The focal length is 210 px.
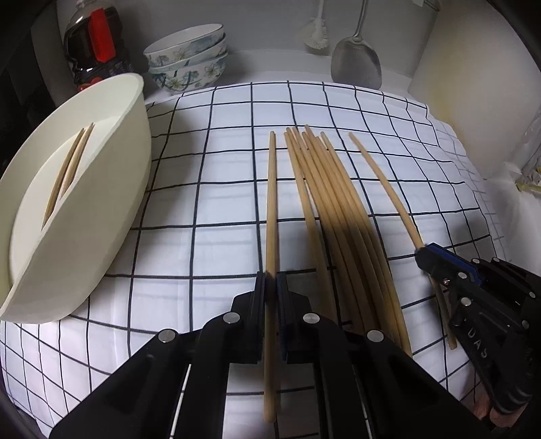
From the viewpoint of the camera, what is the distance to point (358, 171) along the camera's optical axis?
17.9 centimetres

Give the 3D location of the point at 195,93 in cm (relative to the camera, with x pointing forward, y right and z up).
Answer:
(21.7, -9.7, 17.3)

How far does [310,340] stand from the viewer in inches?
2.75

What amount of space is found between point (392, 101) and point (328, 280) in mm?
279

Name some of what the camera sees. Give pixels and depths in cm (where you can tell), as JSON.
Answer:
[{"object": "red label", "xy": [93, 44]}, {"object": "white dish brush", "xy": [316, 32]}, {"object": "cream plastic holder", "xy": [84, 209]}, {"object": "white cloth", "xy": [216, 202], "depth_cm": 15.6}, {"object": "metal spatula", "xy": [357, 57], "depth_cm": 21.2}]

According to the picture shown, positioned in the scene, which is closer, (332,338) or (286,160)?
(332,338)

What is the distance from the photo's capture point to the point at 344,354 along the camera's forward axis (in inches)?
2.22

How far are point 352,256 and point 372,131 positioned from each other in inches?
6.82

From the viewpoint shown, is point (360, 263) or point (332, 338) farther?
point (360, 263)

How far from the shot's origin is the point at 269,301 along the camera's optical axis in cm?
11.9

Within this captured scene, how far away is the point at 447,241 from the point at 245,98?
0.27 meters

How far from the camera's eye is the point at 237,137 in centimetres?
19.4

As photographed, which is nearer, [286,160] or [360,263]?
[360,263]

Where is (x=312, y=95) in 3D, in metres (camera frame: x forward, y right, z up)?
(0.219, 0.053, 0.164)

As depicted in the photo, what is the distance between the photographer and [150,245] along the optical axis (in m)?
0.14

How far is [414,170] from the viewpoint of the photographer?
0.611ft

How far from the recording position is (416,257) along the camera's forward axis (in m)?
0.14

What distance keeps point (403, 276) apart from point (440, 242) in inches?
2.54
